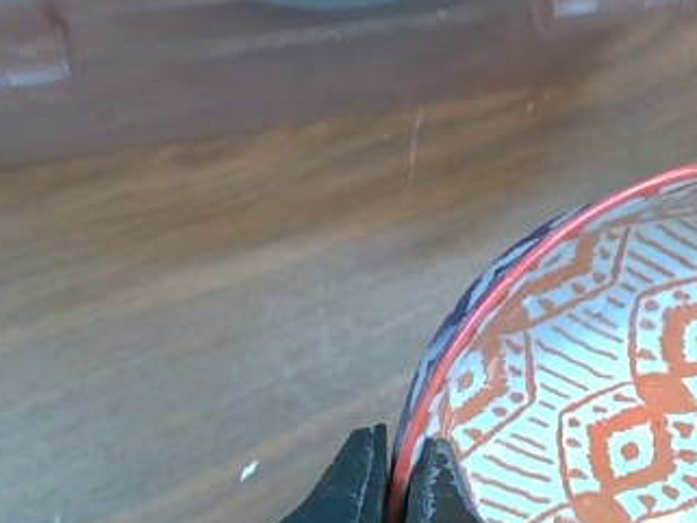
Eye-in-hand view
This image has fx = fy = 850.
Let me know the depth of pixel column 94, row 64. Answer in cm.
Close to 24.8 centimetres.

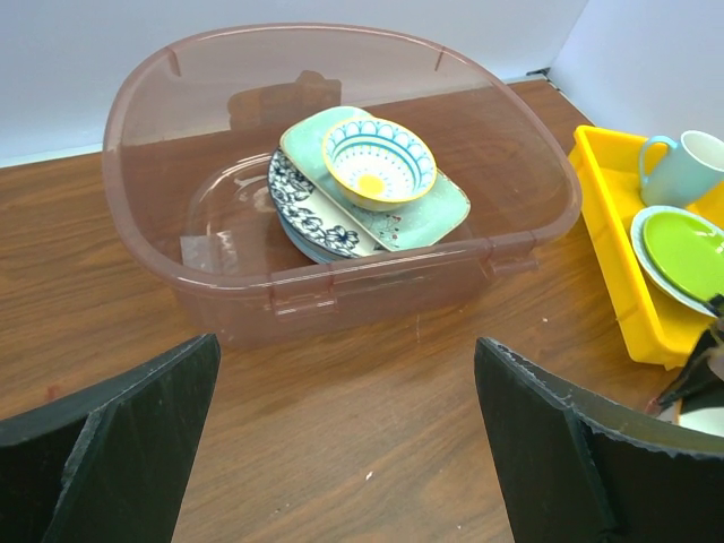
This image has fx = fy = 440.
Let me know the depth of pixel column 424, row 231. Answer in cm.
Close to 48.6 centimetres.

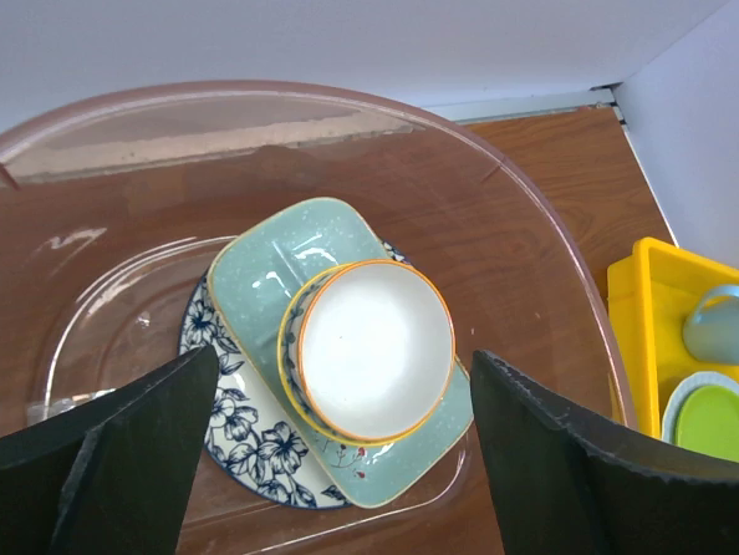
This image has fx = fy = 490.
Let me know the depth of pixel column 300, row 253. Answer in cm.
Close to 37.2 centimetres.

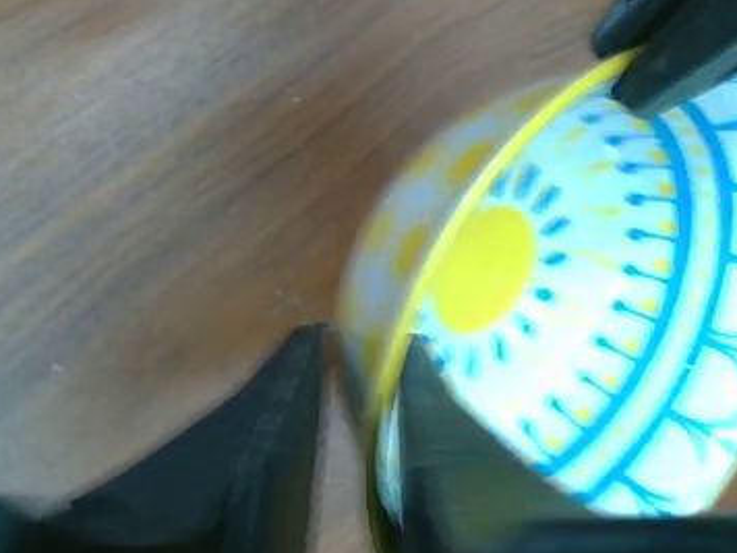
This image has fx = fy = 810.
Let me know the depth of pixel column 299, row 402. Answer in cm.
Close to 10.9 centimetres.

